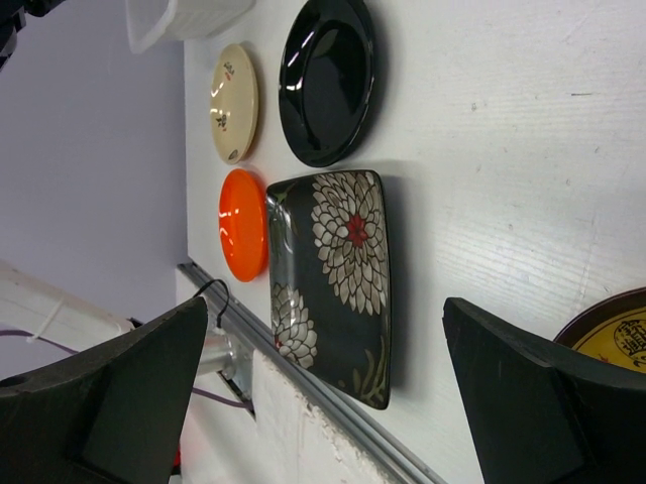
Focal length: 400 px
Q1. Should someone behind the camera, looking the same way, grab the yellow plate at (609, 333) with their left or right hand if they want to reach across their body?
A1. left

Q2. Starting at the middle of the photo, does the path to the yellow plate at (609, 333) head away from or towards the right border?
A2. towards

